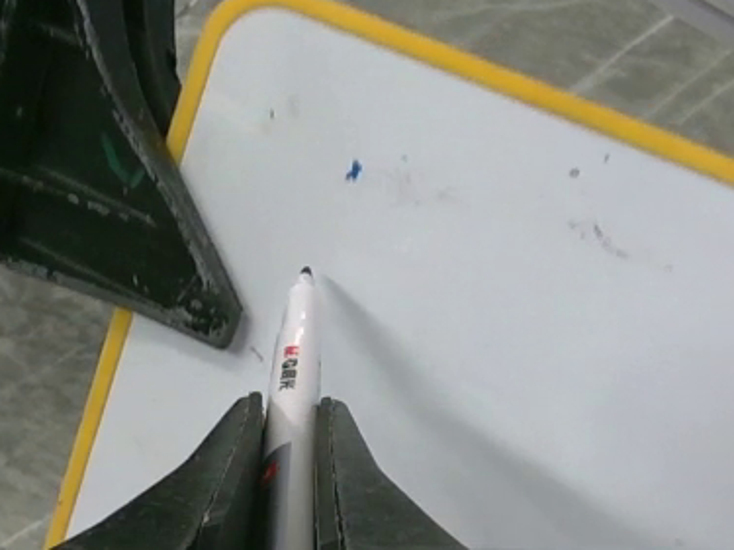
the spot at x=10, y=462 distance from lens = 413 millimetres
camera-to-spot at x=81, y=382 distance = 432 millimetres
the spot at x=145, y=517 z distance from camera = 86 millimetres
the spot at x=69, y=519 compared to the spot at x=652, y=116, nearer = the spot at x=69, y=519
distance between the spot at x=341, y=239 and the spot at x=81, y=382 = 285 millimetres
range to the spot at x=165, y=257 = 203 millimetres
